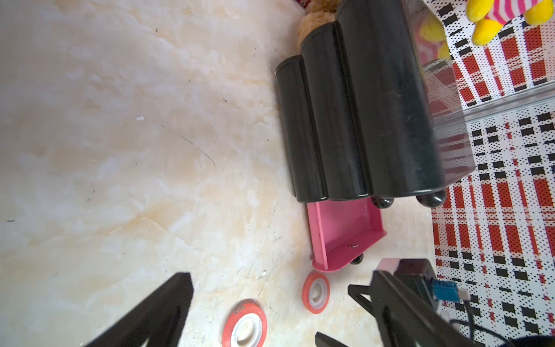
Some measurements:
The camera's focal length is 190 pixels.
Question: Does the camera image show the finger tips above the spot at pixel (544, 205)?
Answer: No.

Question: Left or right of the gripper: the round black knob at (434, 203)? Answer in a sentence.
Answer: Measured against the claw, the round black knob at (434, 203) lies right.

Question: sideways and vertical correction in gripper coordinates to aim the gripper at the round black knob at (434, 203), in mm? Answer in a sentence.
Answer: The in-plane displacement from the gripper axis to the round black knob at (434, 203) amounts to 179 millimeters right and 43 millimeters down.

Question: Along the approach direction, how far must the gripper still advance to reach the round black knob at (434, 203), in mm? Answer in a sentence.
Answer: The axial distance from the jaws to the round black knob at (434, 203) is 121 millimeters.

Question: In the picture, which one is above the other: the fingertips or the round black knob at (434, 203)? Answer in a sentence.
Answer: The round black knob at (434, 203) appears above the fingertips in the picture.

